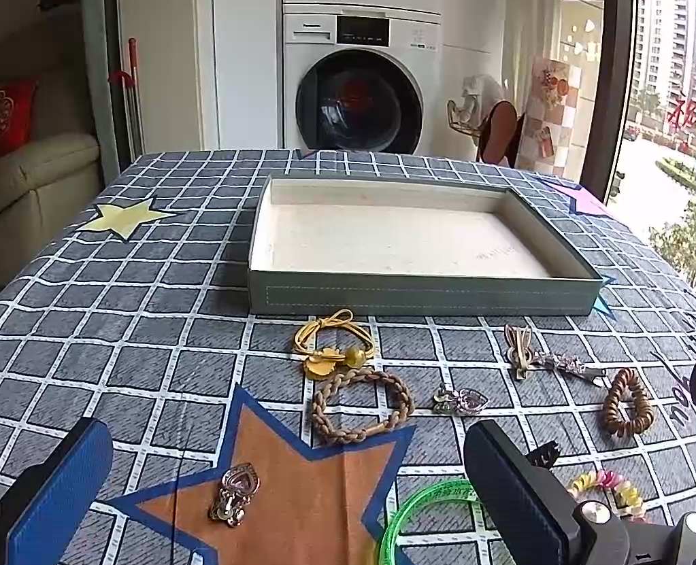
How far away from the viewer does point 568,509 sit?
2.61 inches

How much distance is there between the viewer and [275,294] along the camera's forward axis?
286 millimetres

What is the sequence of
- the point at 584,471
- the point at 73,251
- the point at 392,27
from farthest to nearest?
1. the point at 392,27
2. the point at 73,251
3. the point at 584,471

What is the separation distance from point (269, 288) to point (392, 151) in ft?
4.178

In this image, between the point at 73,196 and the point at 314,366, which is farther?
the point at 73,196

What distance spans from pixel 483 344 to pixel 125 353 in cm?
24.4

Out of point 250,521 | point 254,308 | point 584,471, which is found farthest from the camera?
point 254,308

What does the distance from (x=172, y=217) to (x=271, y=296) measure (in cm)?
21.6

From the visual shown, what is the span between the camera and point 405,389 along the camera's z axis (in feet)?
0.772

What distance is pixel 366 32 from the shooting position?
4.472 ft

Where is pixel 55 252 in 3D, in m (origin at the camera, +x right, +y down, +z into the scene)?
(-0.294, -0.034, 0.351)

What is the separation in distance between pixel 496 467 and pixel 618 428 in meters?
0.190

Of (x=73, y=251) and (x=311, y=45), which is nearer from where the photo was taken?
(x=73, y=251)

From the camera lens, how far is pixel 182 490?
17.1cm

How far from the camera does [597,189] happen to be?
1266mm

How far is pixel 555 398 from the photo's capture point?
0.802 ft

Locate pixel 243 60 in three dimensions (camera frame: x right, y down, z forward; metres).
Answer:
(-0.370, -0.851, 1.407)

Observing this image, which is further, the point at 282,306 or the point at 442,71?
the point at 442,71

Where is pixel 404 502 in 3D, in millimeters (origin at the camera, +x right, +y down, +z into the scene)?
(30, 104, 181)

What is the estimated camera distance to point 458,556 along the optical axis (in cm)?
15.7

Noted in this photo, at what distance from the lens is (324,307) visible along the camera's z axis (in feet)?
0.968

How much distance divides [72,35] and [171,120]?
0.782 meters

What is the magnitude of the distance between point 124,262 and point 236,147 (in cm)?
138.2
